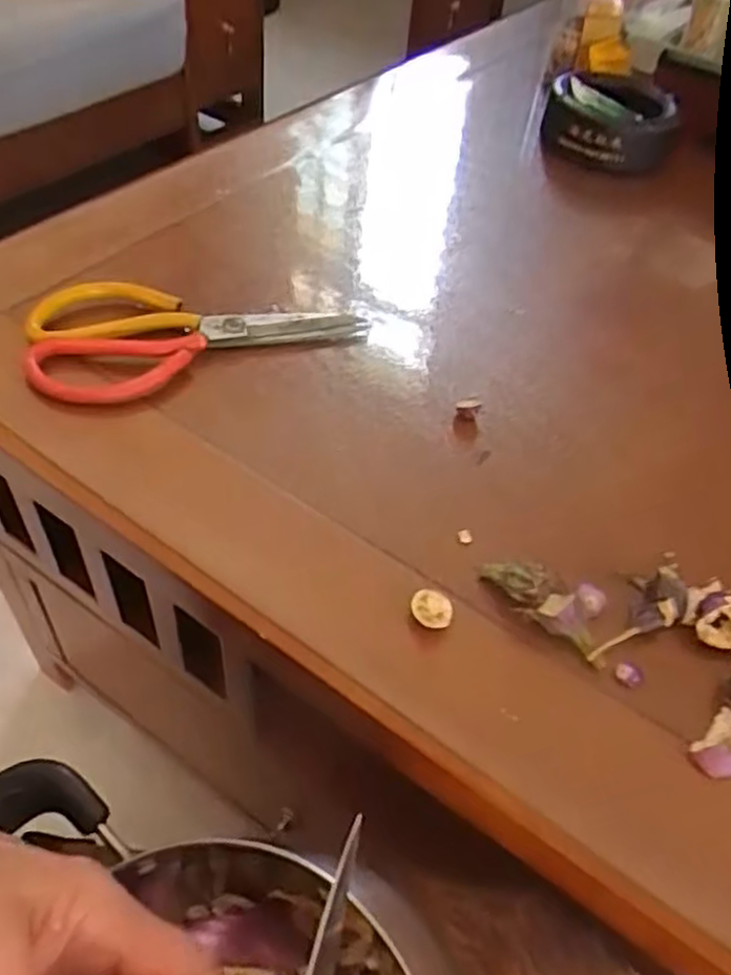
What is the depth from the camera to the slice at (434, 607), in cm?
36.7
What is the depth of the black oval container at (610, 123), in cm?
76.2
